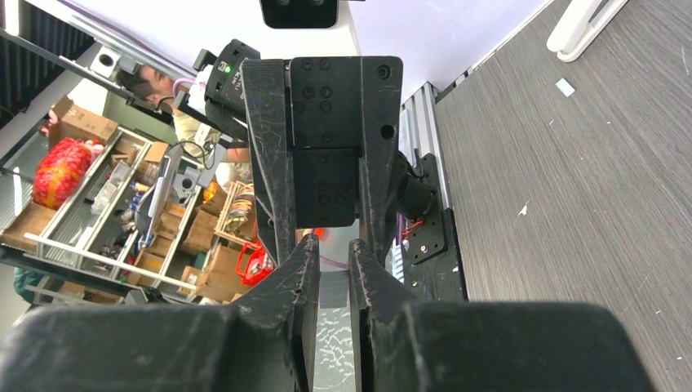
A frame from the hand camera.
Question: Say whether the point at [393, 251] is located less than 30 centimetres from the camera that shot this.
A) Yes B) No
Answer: B

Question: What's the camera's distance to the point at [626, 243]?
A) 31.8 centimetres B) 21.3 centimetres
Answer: A

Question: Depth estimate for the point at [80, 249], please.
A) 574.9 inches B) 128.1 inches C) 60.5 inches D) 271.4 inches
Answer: B

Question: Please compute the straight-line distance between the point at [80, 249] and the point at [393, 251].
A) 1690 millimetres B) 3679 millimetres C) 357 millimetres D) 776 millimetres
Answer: B

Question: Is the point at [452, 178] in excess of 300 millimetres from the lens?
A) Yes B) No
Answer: A

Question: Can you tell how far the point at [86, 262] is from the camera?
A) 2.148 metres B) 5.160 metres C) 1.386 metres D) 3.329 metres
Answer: D

